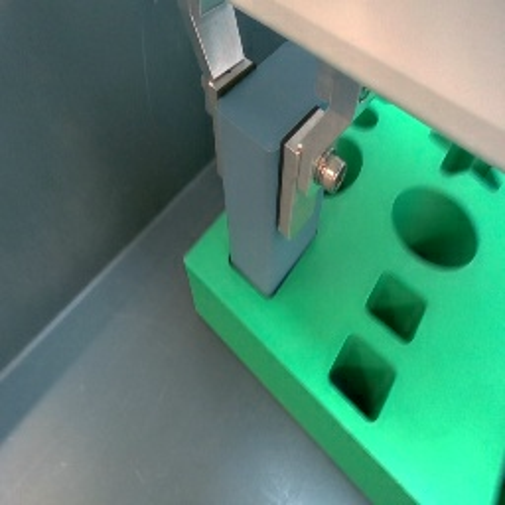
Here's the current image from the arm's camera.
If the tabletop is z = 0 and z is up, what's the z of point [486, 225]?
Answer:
4.8 centimetres.
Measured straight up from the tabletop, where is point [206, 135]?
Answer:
2.3 centimetres.
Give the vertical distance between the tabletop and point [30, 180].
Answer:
6.9 centimetres.
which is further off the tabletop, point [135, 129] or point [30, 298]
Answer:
Point [135, 129].
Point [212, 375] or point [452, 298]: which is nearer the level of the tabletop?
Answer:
Point [212, 375].
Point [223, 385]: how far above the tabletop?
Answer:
0.0 centimetres.
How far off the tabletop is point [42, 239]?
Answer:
4.3 centimetres.
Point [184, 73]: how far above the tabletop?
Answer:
6.6 centimetres.
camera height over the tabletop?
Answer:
19.9 centimetres.
